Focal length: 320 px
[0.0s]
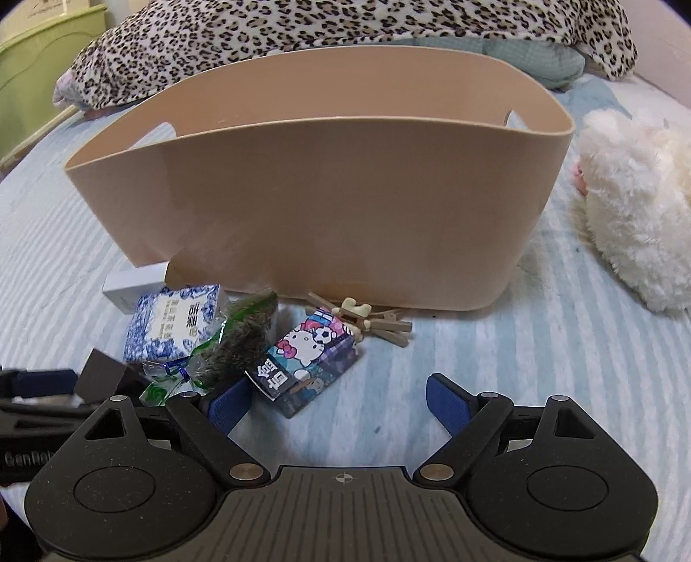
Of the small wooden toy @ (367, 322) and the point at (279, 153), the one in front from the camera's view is the point at (279, 153).
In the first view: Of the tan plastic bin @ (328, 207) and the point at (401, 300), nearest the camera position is the tan plastic bin @ (328, 207).
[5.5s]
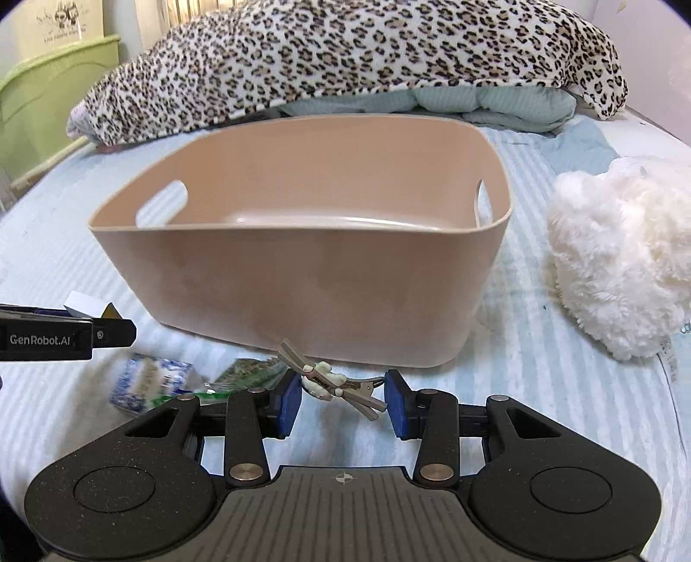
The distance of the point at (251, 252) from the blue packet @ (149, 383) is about thirteen centimetres.
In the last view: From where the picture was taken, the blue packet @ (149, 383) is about nineteen centimetres away.
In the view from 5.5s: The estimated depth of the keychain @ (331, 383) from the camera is thirteen centimetres.
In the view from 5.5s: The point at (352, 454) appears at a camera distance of eighteen centimetres.
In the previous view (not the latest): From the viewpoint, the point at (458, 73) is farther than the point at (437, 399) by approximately eight centimetres.
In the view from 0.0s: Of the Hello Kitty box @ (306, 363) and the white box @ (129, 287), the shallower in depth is the Hello Kitty box.
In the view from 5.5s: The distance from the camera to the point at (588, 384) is eighteen centimetres.
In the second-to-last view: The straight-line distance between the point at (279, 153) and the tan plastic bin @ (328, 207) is three centimetres.
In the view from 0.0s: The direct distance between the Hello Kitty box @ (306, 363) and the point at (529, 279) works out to fifteen centimetres.
